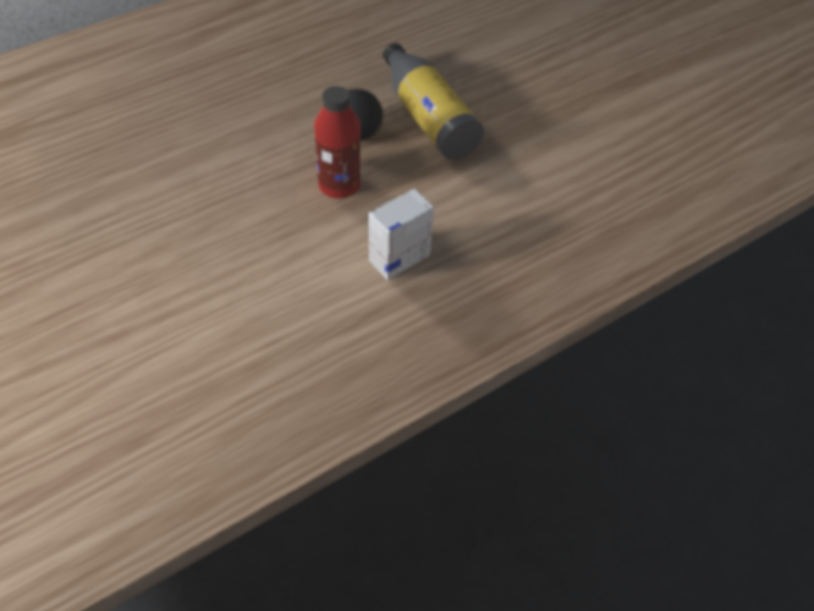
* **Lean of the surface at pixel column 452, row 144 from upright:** 1°
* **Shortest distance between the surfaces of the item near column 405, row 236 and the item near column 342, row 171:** 96 mm
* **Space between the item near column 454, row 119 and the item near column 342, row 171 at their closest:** 100 mm
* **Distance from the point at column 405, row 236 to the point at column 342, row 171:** 134 mm
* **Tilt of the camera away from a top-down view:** 36°
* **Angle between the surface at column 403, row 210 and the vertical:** 89°
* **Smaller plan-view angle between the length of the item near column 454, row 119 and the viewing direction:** 30°
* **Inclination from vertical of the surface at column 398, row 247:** 0°
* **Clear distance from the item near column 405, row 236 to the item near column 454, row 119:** 125 mm
